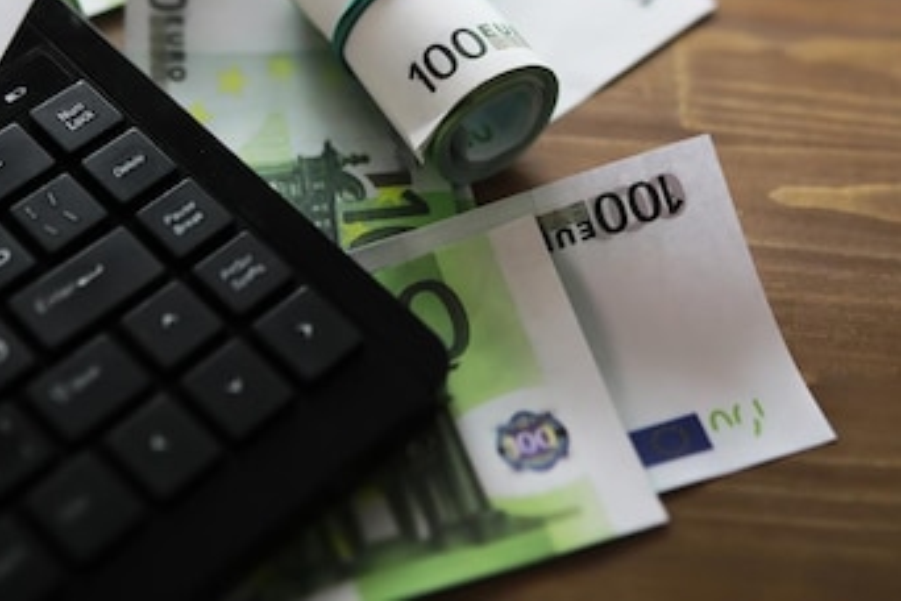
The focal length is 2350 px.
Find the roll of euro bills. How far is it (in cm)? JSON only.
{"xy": [407, 22], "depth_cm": 51.8}
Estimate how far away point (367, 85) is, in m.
0.522
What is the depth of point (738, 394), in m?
0.486
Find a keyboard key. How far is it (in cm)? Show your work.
Pixel: (85, 288)
Endpoints: (25, 325), (146, 251)
Size in the image = sqrt((146 - 25)**2 + (325 - 251)**2) = 142 px
Real size ~ 2.8 cm
Depth = focal length * real size / size in the image = 2350 * 2.8 / 142 = 46.3 cm
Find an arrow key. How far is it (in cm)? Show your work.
Pixel: (238, 388)
Endpoints: (193, 370), (280, 409)
Size in the image = sqrt((280 - 193)**2 + (409 - 370)**2) = 95 px
Real size ~ 1.8 cm
Depth = focal length * real size / size in the image = 2350 * 1.8 / 95 = 44.5 cm
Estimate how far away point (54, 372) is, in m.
0.449
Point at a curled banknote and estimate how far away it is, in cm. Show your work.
Pixel: (662, 309)
Endpoints: (551, 183), (789, 452)
Size in the image = sqrt((789 - 551)**2 + (452 - 183)**2) = 359 px
Real size ~ 7.6 cm
Depth = focal length * real size / size in the image = 2350 * 7.6 / 359 = 49.7 cm
